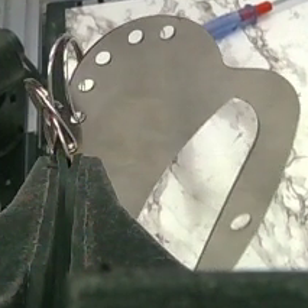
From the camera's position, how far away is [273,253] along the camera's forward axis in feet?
1.562

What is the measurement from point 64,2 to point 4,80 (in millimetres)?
315

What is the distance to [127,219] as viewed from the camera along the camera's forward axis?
99 millimetres

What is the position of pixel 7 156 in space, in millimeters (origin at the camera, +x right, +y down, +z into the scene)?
(-144, 3, 552)

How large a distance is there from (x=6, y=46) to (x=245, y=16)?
0.310 metres

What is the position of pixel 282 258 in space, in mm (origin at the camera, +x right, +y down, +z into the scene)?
(101, 82, 474)

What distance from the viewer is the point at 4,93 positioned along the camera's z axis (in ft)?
1.615

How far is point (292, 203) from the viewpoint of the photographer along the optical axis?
50.6 cm

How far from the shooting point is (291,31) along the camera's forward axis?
26.02 inches

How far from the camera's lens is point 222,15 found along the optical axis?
0.690 meters

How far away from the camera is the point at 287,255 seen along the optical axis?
474 mm

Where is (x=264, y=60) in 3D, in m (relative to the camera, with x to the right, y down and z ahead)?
(0.119, -0.104, 0.629)

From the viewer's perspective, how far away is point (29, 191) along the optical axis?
114 millimetres

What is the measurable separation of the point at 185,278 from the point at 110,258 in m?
0.049

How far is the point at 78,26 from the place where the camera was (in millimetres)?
703
